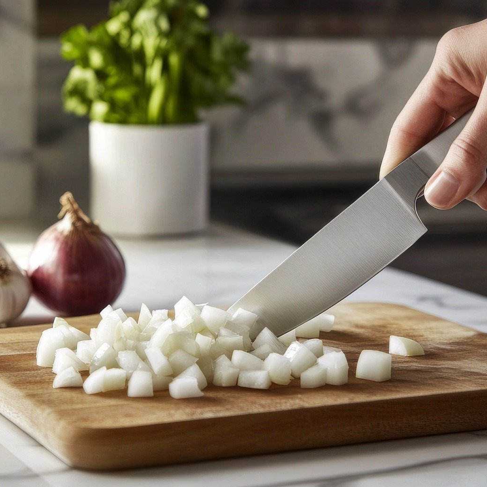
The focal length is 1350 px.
What's the actual width across the diced onion at x=373, y=366? Give it in cm. Reply in plain English. Answer: 1.7 cm wide.
What's the actual width across the white ceramic pot at x=149, y=178? Give it in cm. Reply in plain English. Answer: 11.5 cm wide.
What's the actual width across the red onion at x=75, y=264? Give it in cm. Reply in plain English. Answer: 6.8 cm wide.
What's the actual width across the knife blade at x=349, y=243? Give it in cm. Reply in plain English. Answer: 4.3 cm wide.
how long the knife blade at x=349, y=243 in real life
Give it in cm. Reply in plain English. Answer: I'd put the knife blade at x=349, y=243 at 19.4 cm.
